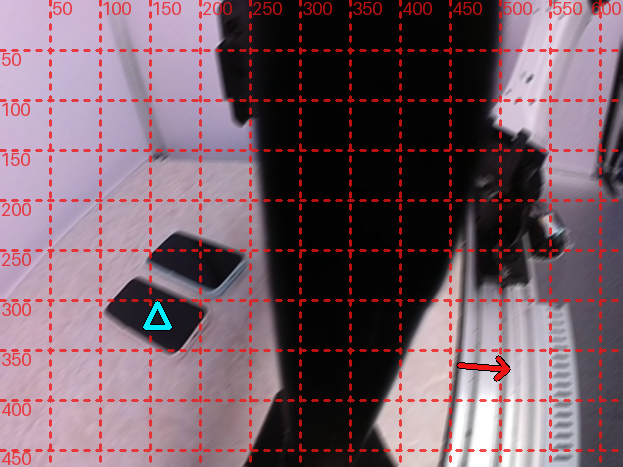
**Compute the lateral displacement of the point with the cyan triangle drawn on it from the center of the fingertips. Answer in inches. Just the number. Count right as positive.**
-7.4

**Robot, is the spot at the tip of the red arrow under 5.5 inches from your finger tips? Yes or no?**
no

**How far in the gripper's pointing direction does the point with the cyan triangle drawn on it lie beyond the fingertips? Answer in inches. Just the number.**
9.3

